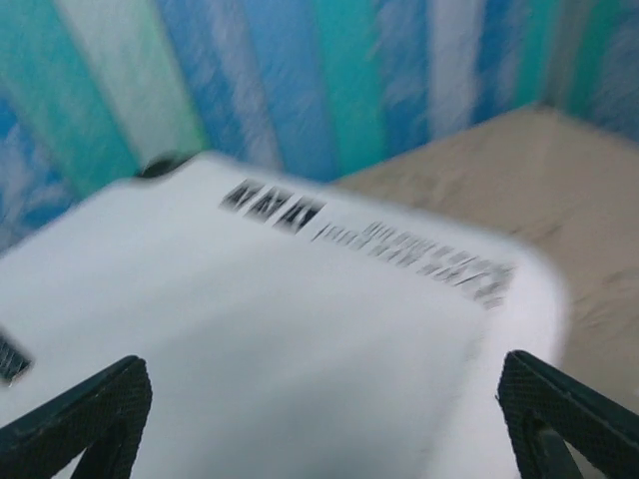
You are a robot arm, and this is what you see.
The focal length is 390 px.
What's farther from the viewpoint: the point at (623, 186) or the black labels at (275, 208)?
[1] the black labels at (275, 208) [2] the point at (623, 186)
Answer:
2
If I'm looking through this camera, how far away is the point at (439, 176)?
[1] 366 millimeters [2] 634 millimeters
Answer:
2
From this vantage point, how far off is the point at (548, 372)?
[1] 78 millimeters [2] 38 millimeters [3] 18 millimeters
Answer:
1
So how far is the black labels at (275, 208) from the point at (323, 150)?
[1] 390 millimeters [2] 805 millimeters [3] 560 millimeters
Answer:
1
